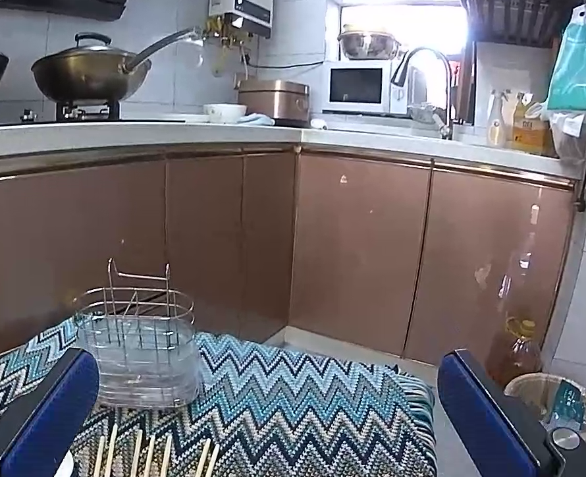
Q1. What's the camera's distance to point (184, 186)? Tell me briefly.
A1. 89.2 cm from the camera.

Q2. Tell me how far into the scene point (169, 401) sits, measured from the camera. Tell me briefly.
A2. 44.4 cm from the camera.

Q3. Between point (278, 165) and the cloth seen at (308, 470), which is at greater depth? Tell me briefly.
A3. That's point (278, 165).

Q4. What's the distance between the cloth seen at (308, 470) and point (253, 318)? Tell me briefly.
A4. Somewhere around 91.5 cm.

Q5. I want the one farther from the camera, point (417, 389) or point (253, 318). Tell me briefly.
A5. Point (253, 318) sits farther back.

